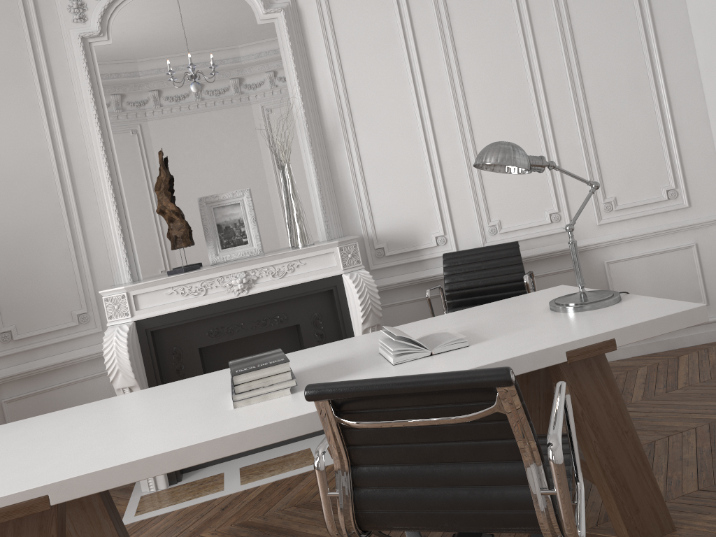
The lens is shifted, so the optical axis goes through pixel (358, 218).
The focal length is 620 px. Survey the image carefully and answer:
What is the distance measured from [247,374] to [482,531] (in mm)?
892

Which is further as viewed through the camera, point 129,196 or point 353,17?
point 353,17

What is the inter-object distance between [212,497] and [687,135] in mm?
3577

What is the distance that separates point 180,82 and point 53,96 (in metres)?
0.75

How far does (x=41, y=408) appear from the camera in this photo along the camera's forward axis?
141 inches

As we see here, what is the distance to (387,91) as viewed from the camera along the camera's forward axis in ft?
13.4

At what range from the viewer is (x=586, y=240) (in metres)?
4.03

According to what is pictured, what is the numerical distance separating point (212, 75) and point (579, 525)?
332 cm

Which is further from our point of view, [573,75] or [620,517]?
[573,75]

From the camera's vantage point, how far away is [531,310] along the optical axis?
2.52 m

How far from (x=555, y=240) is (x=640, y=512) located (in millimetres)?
2172

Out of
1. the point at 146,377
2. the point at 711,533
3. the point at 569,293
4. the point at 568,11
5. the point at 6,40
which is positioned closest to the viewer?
the point at 711,533

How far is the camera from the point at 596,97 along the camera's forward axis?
4020 mm

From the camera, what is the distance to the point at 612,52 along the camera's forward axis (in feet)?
13.1

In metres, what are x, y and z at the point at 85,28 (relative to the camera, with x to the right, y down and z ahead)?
(-1.67, -1.16, 3.79)

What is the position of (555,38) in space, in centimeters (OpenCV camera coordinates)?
(129, -117, 402)

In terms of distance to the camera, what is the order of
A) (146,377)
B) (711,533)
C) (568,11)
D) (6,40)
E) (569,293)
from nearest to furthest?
(711,533)
(569,293)
(146,377)
(6,40)
(568,11)

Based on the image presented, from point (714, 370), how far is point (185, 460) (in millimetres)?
3085

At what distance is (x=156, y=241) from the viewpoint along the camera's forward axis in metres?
3.83

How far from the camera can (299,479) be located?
10.4ft

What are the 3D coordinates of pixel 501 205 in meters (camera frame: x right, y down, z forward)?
(0.95, -0.09, 4.07)

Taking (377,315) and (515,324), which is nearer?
(515,324)

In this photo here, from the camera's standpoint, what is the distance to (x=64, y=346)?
3659 millimetres
